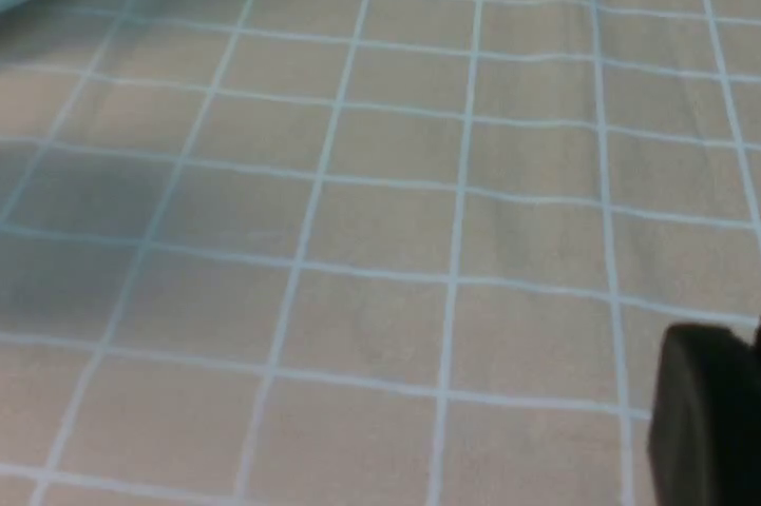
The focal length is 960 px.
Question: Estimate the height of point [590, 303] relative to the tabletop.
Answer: 0.0 centimeters.

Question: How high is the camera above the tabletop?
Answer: 22.7 centimeters.

